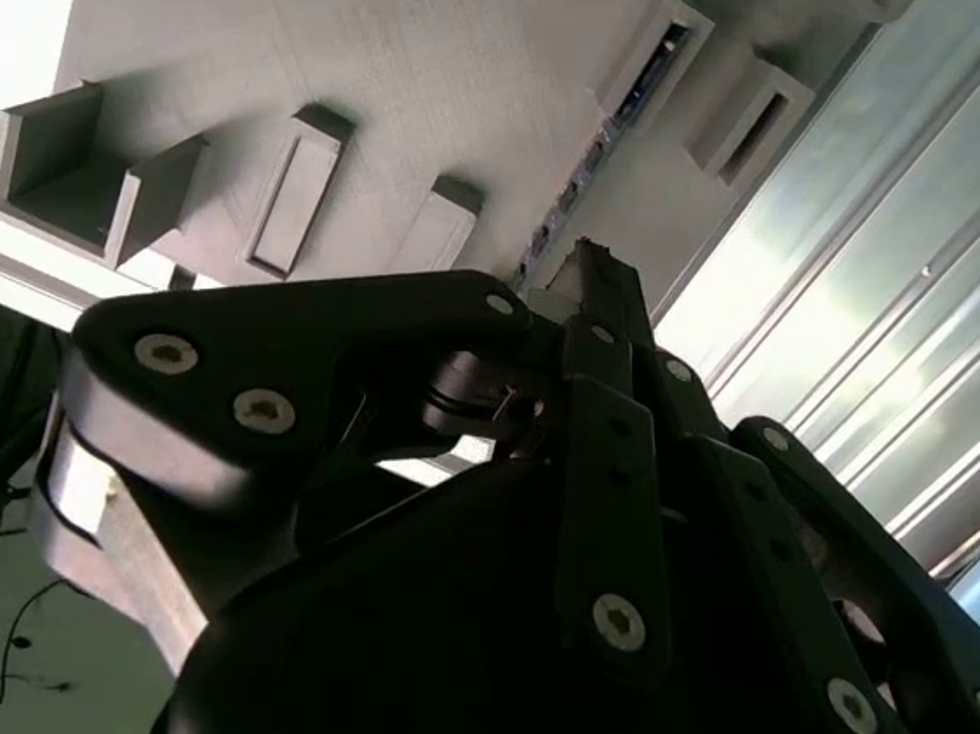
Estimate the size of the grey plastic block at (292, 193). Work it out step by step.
True size ≈ 5.8 cm
Endpoints: (261, 268), (328, 111)
Size in pixels = √((328 − 261)² + (268 − 111)²) = 171 px
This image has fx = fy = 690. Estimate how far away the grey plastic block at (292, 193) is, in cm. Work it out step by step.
Depth = focal length × true size / size in pixels = 690 × 5.8 / 171 = 23.4 cm
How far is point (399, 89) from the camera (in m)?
0.214
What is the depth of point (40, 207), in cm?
20.1
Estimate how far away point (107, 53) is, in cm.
21.0
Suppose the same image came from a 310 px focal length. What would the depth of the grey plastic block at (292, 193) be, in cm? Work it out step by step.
Depth = focal length × true size / size in pixels = 310 × 5.8 / 171 = 10.5 cm
